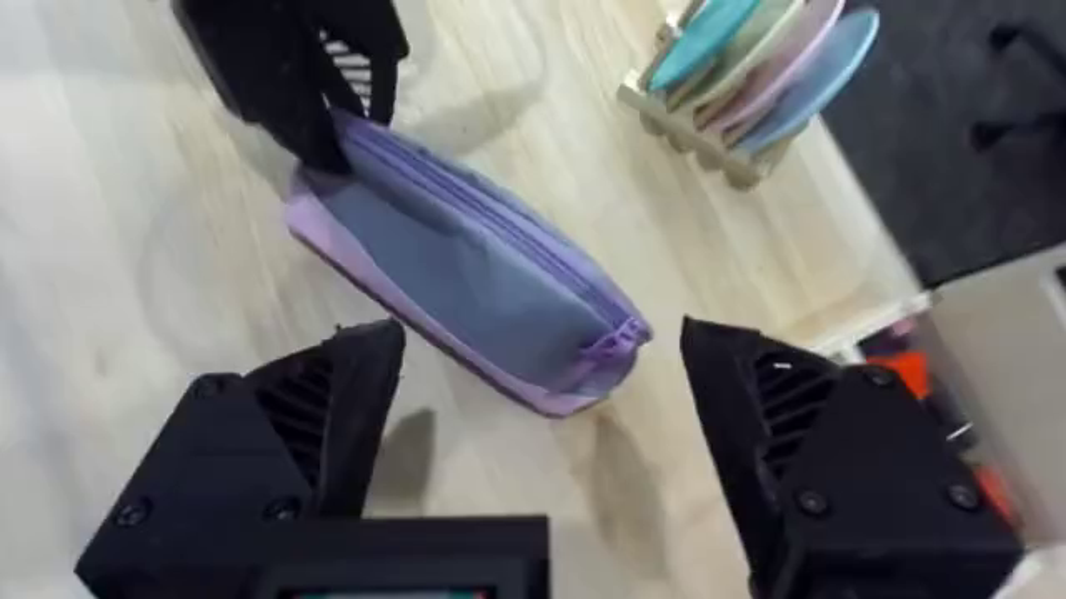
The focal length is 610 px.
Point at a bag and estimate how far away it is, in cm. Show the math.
Pixel: (435, 240)
Endpoints: (351, 178), (623, 379)
Apparent size = √((623 − 351)² + (379 − 178)²) = 338 px
Actual size ≈ 18.2 cm
Distance from the camera = focal length × actual size / apparent size = 610 × 18.2 / 338 = 32.8 cm
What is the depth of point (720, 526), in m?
0.384
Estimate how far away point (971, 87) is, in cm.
183.6
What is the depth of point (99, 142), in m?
0.358
